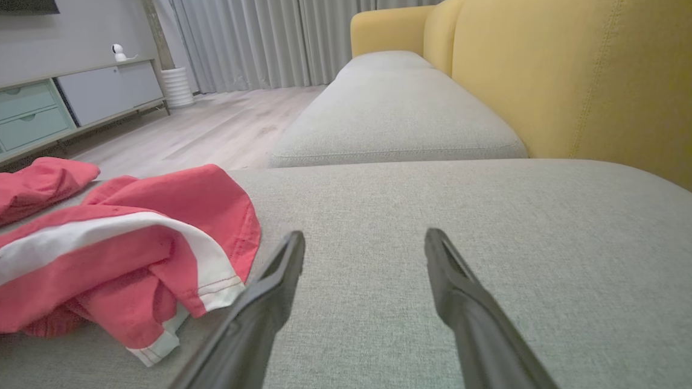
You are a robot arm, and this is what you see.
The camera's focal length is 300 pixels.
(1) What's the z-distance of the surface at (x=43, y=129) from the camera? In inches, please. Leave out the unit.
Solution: 71.6
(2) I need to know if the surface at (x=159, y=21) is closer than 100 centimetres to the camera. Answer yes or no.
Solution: No
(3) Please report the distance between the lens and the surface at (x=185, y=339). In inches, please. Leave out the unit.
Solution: 7.6
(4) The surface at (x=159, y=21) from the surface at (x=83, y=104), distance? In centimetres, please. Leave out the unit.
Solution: 145.6
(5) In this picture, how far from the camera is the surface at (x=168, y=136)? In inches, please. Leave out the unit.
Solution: 87.7
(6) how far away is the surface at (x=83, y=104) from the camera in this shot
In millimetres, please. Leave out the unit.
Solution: 2059
